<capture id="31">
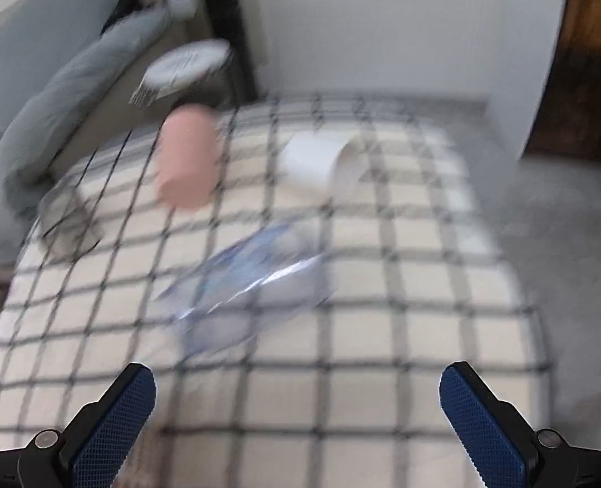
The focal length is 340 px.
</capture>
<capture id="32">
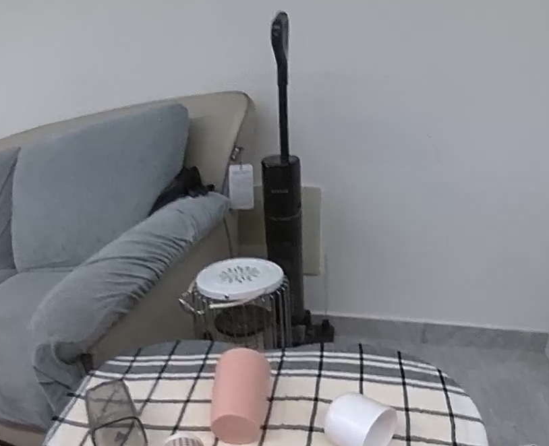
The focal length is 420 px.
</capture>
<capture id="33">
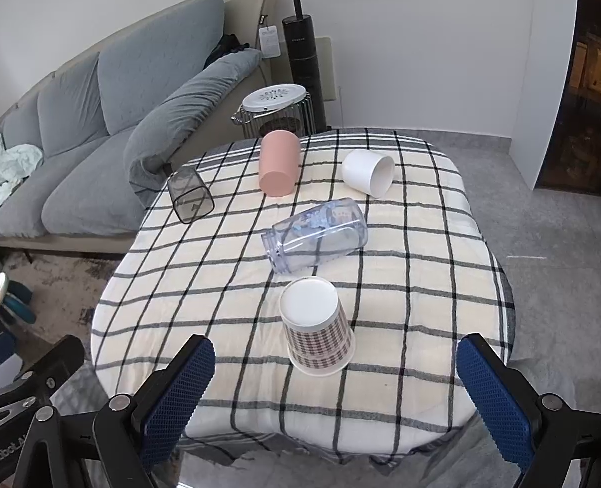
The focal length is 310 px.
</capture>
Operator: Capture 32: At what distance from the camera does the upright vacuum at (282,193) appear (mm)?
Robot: 1199 mm.
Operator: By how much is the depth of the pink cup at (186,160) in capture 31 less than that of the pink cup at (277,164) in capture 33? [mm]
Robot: 153 mm.
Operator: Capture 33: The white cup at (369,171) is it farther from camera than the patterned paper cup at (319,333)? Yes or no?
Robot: Yes.
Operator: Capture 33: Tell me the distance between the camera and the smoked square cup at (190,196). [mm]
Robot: 527 mm.
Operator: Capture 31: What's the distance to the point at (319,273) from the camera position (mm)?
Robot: 241 mm.
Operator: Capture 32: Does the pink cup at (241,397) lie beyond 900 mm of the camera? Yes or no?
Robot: No.
